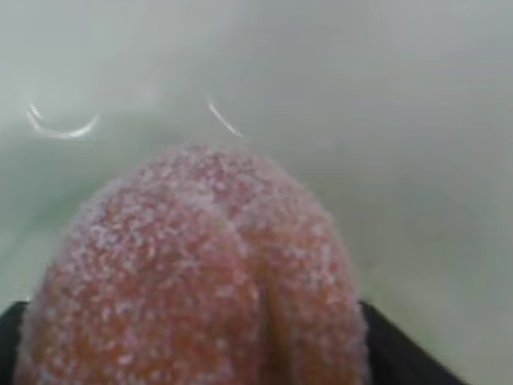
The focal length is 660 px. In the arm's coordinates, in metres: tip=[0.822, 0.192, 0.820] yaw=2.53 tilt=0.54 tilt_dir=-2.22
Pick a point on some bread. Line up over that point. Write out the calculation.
Bread: pixel (191, 345)
Where the gripper would land: (190, 349)
Gap right in the image ~ -0.002 m
Gap up in the image ~ 0.003 m
Image right, in the arm's axes = (cos(yaw), sin(yaw)) = (cos(2.53), sin(2.53)) = (-0.819, 0.574)
Image up, in the arm's axes = (-sin(yaw), cos(yaw)) = (-0.574, -0.819)
Move = gap right * image right + gap up * image up = -0.002 * (-0.819, 0.574) + 0.003 * (-0.574, -0.819) = (0.000, -0.004) m
Target = tip + move = (0.822, 0.192) + (0.000, -0.004) = (0.822, 0.188) m
Length of the move = sqrt(0.000**2 + (-0.004)**2) = 0.004 m
Lined up to begin with (within 0.02 m)? 0.004 < 0.02, so yes
